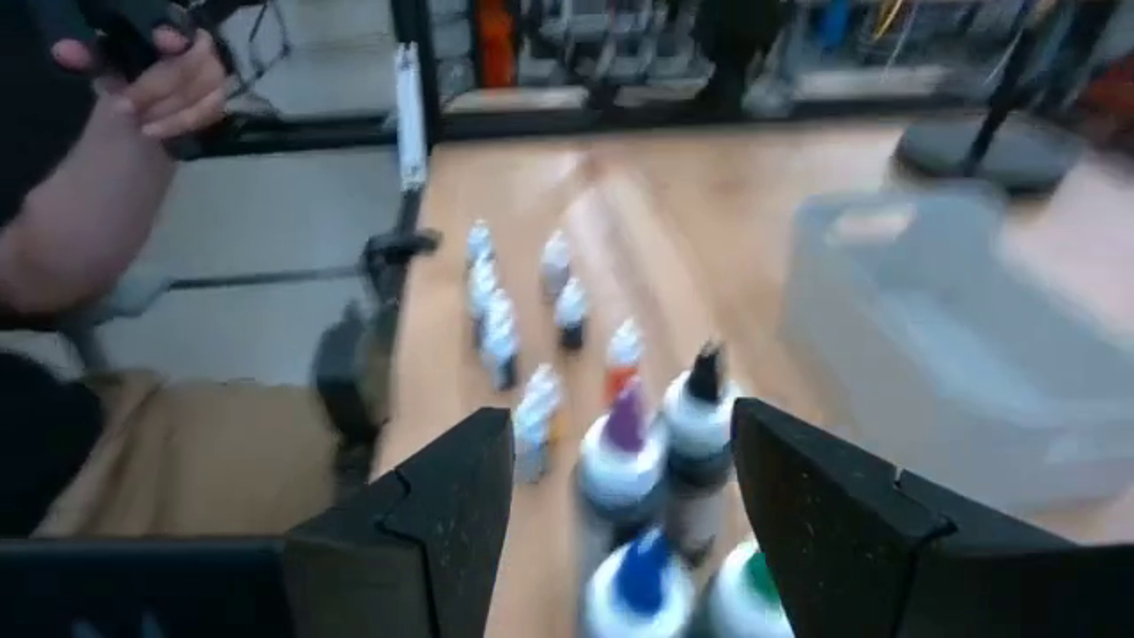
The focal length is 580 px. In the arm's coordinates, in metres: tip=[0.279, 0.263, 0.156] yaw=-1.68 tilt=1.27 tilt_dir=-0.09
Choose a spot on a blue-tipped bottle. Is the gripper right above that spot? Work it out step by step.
Blue-tipped bottle: at (640, 594)
Where the gripper would land: (627, 588)
Error right in the picture ~ 0.004 m
Error up in the picture ~ -0.001 m
Picture right, in the arm's axes = (cos(yaw), sin(yaw)) = (cos(-1.68), sin(-1.68)) = (-0.109, -0.994)
Picture up, in the arm's axes = (-sin(yaw), cos(yaw)) = (0.994, -0.109)
Move = error right * picture right + error up * picture up = 0.004 * (-0.109, -0.994) + (-0.001) * (0.994, -0.109) = (-0.001, -0.004) m
New position = tip + move = (0.279, 0.263) + (-0.001, -0.004) = (0.278, 0.259) m
Distance to move = sqrt((-0.001)**2 + (-0.004)**2) = 0.004 m
Lined up (within 0.02 m)? 0.004 < 0.02, so yes
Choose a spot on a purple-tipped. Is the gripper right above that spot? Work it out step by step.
Purple-tipped: at (624, 433)
Where the gripper would land: (627, 588)
Error right in the picture ~ 0.003 m
Error up in the picture ~ 0.052 m
Picture right, in the arm's axes = (cos(yaw), sin(yaw)) = (cos(-1.68), sin(-1.68)) = (-0.109, -0.994)
Picture up, in the arm's axes = (-sin(yaw), cos(yaw)) = (0.994, -0.109)
Move = error right * picture right + error up * picture up = 0.003 * (-0.109, -0.994) + 0.052 * (0.994, -0.109) = (0.051, -0.009) m
New position = tip + move = (0.279, 0.263) + (0.051, -0.009) = (0.330, 0.254) m
Distance to move = sqrt(0.051**2 + (-0.009)**2) = 0.052 m
Lined up (within 0.02 m)? 0.052 >= 0.02, so no
